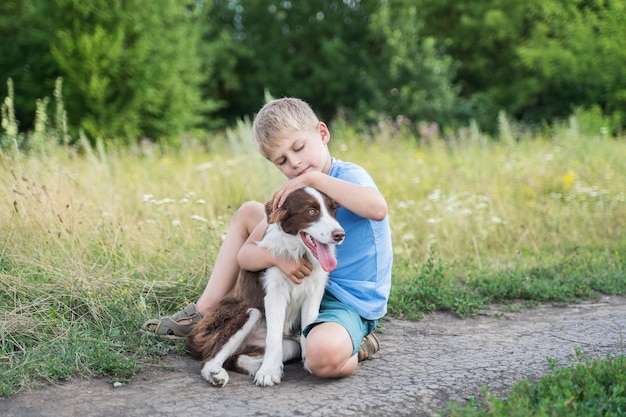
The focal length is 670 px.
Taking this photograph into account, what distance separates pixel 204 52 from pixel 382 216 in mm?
20379

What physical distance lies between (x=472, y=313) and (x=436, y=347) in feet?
2.95

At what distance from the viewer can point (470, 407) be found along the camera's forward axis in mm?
3115

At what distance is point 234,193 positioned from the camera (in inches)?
322

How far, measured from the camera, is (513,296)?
559cm

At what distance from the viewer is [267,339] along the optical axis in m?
3.74

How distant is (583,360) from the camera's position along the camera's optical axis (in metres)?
3.97

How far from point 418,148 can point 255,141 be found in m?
8.49

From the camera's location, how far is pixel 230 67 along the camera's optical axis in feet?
82.7

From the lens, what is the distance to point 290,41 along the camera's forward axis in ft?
87.3

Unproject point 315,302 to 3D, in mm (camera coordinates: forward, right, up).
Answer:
(3908, 15, -549)

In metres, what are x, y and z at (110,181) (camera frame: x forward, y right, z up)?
(7.40, -2.24, 0.30)

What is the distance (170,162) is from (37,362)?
6703mm

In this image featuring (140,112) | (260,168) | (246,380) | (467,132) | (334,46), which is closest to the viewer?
(246,380)

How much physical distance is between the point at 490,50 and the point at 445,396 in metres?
23.9

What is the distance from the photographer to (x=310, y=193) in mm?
3619

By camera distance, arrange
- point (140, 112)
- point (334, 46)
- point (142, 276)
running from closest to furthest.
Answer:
point (142, 276)
point (140, 112)
point (334, 46)

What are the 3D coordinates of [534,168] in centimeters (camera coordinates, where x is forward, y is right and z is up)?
(930, 308, 56)

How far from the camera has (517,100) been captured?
2333 centimetres

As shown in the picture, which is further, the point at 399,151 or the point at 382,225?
the point at 399,151

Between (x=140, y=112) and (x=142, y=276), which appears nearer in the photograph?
(x=142, y=276)

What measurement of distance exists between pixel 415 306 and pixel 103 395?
2.53 meters

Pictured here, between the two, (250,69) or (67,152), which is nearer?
(67,152)
